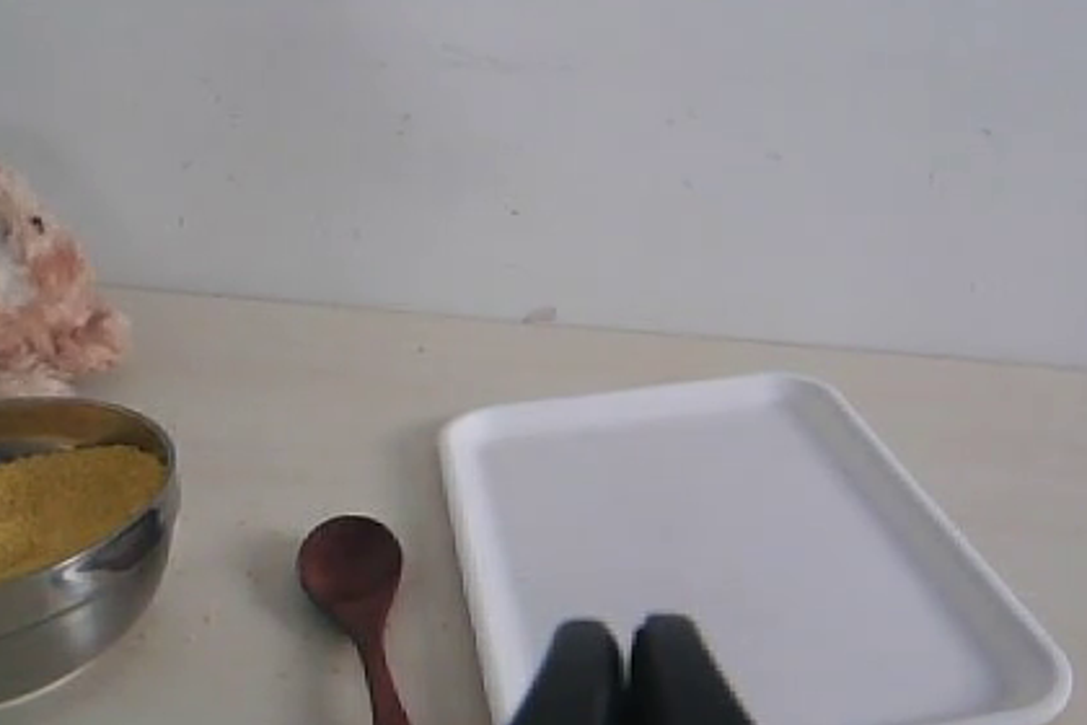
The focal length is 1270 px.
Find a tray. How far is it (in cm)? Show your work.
Location: (738, 506)
Opposite edges: (471, 609), (972, 549)
Apparent size = √((972 − 471)² + (609 − 549)²) = 505 px
True size ≈ 20.1 cm
Depth = focal length × true size / apparent size = 1270 × 20.1 / 505 = 50.5 cm
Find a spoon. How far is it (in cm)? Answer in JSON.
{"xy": [348, 563], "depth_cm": 50.1}
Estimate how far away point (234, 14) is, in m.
0.69
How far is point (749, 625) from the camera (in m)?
0.48
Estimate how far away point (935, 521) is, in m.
0.53
